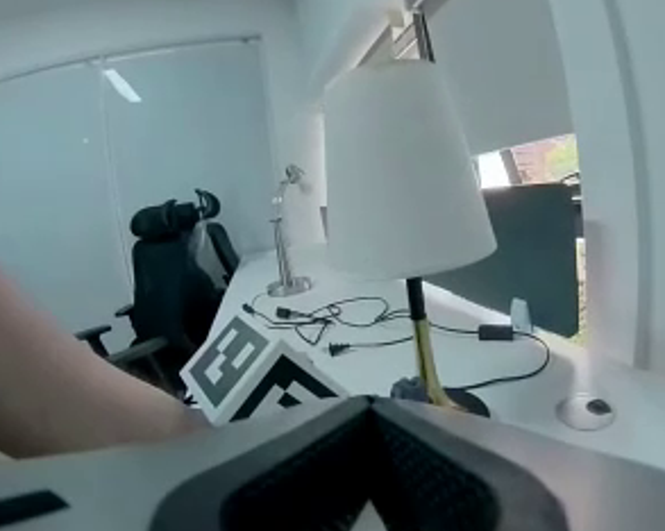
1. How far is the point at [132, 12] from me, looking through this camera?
1966 mm
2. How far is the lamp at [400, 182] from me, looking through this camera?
250 mm
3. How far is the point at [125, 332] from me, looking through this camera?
2332 mm
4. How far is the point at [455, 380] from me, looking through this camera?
465 mm
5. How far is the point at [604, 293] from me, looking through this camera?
432 mm
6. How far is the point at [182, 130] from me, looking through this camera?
2209 mm
